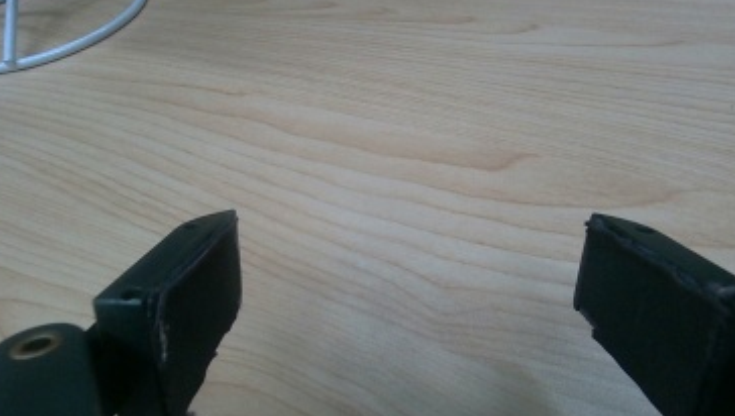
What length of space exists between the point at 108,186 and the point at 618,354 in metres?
0.19

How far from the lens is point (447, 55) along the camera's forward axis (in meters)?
0.22

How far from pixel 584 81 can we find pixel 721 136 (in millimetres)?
55

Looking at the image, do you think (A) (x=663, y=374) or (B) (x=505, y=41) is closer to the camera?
(A) (x=663, y=374)

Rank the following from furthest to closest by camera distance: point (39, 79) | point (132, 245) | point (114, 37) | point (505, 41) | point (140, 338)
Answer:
1. point (114, 37)
2. point (39, 79)
3. point (505, 41)
4. point (132, 245)
5. point (140, 338)

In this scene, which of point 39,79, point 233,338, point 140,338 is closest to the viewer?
point 140,338

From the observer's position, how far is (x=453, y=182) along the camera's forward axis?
0.16 m

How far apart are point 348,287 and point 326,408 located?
37mm

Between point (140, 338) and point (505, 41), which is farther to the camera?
point (505, 41)

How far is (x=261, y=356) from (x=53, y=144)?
15.9 cm

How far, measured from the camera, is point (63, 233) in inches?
6.56

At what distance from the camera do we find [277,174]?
17.5 centimetres

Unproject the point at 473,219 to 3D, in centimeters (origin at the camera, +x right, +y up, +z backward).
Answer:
(3.6, -0.4, -15.0)

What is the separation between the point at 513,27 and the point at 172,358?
0.23 meters

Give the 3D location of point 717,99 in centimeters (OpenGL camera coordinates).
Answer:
(14.0, 4.3, -17.7)

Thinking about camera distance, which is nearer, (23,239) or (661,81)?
(23,239)

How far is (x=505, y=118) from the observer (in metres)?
0.18

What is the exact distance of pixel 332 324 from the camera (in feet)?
0.43

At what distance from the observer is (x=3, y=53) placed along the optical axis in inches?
10.77

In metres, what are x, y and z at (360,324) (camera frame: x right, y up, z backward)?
(-0.002, -0.035, -0.130)

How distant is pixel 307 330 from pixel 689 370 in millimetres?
93

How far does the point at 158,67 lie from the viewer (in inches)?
9.50

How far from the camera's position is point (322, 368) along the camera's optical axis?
0.400ft
